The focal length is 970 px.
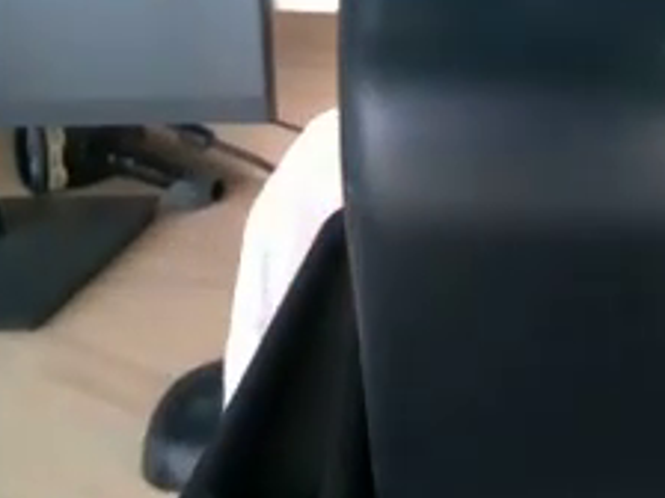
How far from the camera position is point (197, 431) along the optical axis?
1.431 ft

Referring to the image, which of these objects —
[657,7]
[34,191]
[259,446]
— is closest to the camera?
[657,7]

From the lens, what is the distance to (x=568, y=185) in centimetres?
5.5

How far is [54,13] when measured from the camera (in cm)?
59.6

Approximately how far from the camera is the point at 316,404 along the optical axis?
0.096m

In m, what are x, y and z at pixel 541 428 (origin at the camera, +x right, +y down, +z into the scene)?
(0.016, 0.013, 0.071)

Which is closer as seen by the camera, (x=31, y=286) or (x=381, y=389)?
(x=381, y=389)

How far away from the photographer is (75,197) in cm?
75.4

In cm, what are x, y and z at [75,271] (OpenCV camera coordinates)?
(-15.7, 1.4, 63.9)

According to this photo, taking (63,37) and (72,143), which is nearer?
(63,37)

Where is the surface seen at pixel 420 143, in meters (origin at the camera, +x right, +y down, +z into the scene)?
(0.005, -0.006, 0.056)

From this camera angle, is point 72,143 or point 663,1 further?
point 72,143

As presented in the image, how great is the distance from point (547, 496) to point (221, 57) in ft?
1.675

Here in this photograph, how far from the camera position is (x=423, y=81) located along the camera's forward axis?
55mm

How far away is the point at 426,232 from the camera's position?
5.8cm

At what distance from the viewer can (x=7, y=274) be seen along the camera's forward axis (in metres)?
0.650

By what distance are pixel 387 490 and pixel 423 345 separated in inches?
0.79

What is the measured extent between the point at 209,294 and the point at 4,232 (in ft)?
0.613

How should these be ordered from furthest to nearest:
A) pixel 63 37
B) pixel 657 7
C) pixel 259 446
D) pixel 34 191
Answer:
pixel 34 191 → pixel 63 37 → pixel 259 446 → pixel 657 7

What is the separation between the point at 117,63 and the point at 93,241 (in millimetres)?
140

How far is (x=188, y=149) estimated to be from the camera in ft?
2.542

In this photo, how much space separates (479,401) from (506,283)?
1.3 centimetres
